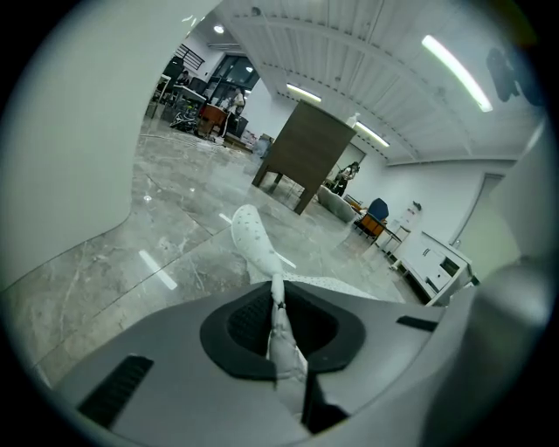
The camera sees the spot at pixel (200,174) at a depth of 0.651 m.
The spot at pixel (372,265) sits 0.997 m from the camera.
The real-world distance between the spot at pixel (318,118) and the spot at pixel (372,265) is approximately 1.289 m.
From where the picture was taken, the spot at pixel (318,118) is about 0.774 m away.
The real-world distance between the spot at pixel (354,193) and the spot at pixel (175,198) is approximately 5.923 m.
